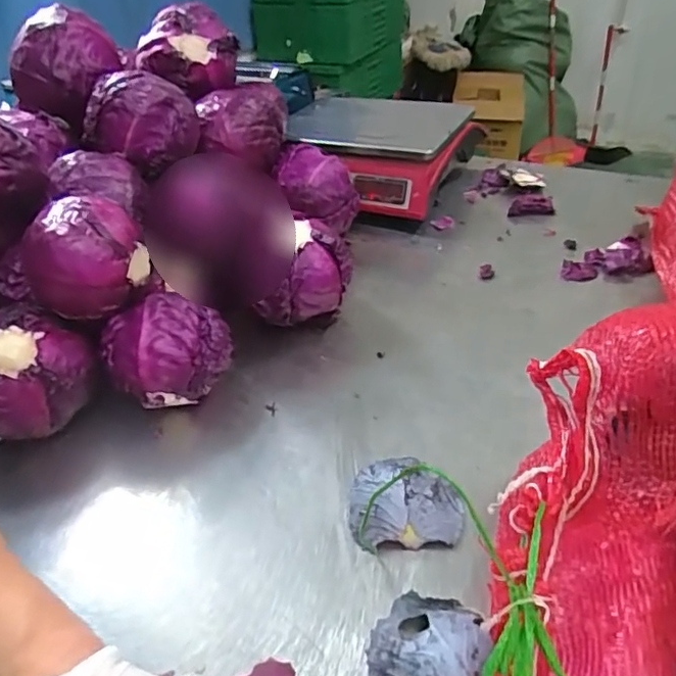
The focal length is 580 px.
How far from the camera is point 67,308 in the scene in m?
0.49

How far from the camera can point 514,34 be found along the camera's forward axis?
1686 mm

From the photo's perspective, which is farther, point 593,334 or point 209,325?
point 209,325

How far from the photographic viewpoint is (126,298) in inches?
19.83

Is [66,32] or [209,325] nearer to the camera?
[209,325]

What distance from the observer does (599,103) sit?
1764 millimetres

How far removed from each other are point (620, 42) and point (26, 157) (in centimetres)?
166.8

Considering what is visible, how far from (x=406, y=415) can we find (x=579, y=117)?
169.4cm

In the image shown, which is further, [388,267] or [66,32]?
[388,267]

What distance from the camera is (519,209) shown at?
2.451ft

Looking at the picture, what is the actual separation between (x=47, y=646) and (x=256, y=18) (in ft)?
5.52

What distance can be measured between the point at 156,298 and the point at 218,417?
0.404 feet

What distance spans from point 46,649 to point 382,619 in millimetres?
217

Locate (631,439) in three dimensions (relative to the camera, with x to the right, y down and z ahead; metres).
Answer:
(0.182, 0.062, 0.362)

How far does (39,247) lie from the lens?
18.21 inches

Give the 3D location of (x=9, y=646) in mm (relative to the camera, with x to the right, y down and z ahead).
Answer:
(-130, 122, 241)

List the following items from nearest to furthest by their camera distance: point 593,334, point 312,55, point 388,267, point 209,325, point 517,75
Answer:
point 593,334
point 209,325
point 388,267
point 312,55
point 517,75

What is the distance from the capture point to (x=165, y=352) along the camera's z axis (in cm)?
49.5

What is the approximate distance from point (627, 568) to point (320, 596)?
198 millimetres

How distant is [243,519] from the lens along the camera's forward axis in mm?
464

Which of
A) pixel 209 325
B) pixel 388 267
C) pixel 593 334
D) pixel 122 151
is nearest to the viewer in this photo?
pixel 593 334

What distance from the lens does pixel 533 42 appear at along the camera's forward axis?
1.72 meters

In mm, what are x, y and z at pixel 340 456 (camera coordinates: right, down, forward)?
(2, 100, 501)
